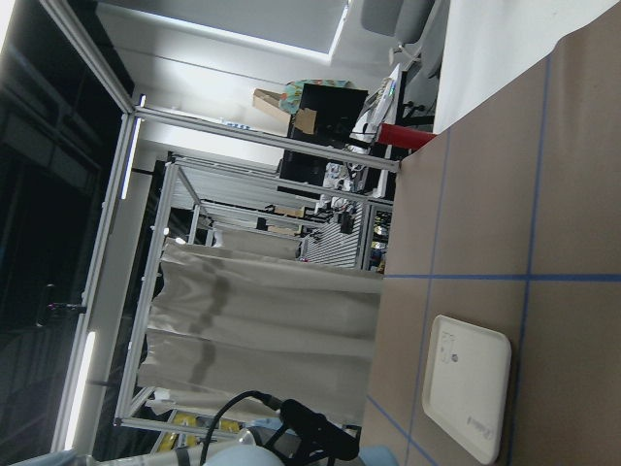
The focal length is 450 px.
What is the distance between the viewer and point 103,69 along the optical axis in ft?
3.71

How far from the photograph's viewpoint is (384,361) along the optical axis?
136.9 centimetres

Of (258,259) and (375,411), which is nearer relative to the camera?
(375,411)

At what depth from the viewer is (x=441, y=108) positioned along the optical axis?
5.101 ft

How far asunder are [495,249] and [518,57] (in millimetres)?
534

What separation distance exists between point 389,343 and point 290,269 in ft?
2.60

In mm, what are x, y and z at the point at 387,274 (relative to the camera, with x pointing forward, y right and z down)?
(1492, 252, 142)

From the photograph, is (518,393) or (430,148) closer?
(518,393)

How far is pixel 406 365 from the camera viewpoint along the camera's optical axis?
1195 millimetres

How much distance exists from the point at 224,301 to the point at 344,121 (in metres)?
1.13

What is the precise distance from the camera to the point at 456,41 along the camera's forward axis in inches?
59.85

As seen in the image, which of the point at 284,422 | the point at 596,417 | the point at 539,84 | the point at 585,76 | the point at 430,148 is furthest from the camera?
the point at 430,148

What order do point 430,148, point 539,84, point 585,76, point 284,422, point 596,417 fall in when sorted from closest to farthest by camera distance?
1. point 284,422
2. point 596,417
3. point 585,76
4. point 539,84
5. point 430,148

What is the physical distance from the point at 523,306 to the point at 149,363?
1.69 metres

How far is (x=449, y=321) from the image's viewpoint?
0.98 metres

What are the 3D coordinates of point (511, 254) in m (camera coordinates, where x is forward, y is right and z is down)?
(0.798, 0.356, 0.041)

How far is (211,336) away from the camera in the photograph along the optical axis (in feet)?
6.49

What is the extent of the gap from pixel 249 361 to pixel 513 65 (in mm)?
1550

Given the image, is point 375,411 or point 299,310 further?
point 299,310

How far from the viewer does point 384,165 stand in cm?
155.2

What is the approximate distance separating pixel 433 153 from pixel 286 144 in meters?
0.49

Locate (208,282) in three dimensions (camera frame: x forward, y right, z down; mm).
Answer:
(2023, -467, 232)

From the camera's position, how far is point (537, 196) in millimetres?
754
